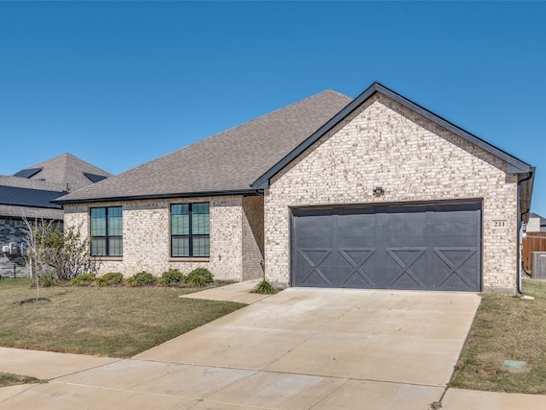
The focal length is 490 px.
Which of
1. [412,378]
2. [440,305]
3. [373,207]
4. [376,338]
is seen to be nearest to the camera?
[412,378]

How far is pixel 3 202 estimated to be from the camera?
27284mm

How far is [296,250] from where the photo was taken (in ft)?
54.9

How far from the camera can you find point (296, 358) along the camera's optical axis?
9.22 meters

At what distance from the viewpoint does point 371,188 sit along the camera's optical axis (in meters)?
15.5

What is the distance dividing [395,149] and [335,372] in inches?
344

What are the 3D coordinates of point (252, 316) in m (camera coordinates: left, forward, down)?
(0.52, 12.90, 2.90)

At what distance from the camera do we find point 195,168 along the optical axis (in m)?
21.9

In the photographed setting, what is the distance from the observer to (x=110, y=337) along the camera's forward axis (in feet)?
37.8

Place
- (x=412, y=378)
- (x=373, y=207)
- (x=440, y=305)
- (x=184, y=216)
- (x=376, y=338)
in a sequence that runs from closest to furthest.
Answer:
(x=412, y=378) < (x=376, y=338) < (x=440, y=305) < (x=373, y=207) < (x=184, y=216)

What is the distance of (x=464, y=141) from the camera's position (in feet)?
47.1

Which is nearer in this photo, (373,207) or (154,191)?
(373,207)

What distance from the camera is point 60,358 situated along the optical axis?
395 inches

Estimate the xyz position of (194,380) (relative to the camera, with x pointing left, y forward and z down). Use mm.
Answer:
(1302, 8205, 2908)

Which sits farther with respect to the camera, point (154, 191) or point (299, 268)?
point (154, 191)

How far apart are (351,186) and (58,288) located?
41.9ft

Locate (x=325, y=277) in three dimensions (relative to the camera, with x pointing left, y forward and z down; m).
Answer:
(-1.75, 16.34, 2.41)

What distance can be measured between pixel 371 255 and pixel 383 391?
8.62m

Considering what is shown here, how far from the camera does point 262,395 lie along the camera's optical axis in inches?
289

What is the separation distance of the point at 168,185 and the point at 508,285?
13293 mm

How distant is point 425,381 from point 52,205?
94.6 ft

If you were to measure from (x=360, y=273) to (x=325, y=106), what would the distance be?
11413 millimetres

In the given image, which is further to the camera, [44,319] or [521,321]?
[44,319]
